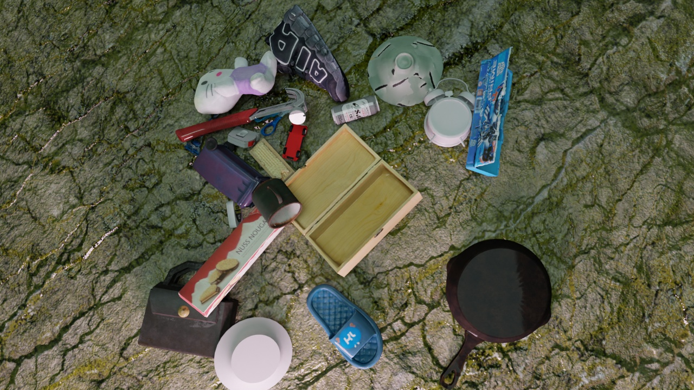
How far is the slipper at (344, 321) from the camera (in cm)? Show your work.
Edge pixels: (314, 287), (377, 361)
Actual size across the view ≈ 21.5 cm
Apparent size = √((377 − 314)² + (361 − 287)²) = 97 px
Focal length ≈ 500 px
Depth = focal length × actual size ÷ apparent size = 500 × 21.5 ÷ 97 = 110.8 cm
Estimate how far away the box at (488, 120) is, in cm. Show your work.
Edge pixels: (505, 49), (486, 175)
Actual size across the view ≈ 27.4 cm
Apparent size = √((505 − 486)² + (175 − 49)²) = 127 px
Depth = focal length × actual size ÷ apparent size = 500 × 27.4 ÷ 127 = 107.9 cm
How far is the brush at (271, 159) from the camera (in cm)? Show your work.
Edge pixels: (255, 144), (287, 178)
Actual size across the view ≈ 10.9 cm
Apparent size = √((287 − 255)² + (178 − 144)²) = 47 px
Depth = focal length × actual size ÷ apparent size = 500 × 10.9 ÷ 47 = 116.0 cm
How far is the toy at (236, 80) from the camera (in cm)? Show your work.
Edge pixels: (194, 103), (276, 63)
Actual size across the view ≈ 20.8 cm
Apparent size = √((276 − 194)² + (103 − 63)²) = 91 px
Depth = focal length × actual size ÷ apparent size = 500 × 20.8 ÷ 91 = 114.3 cm
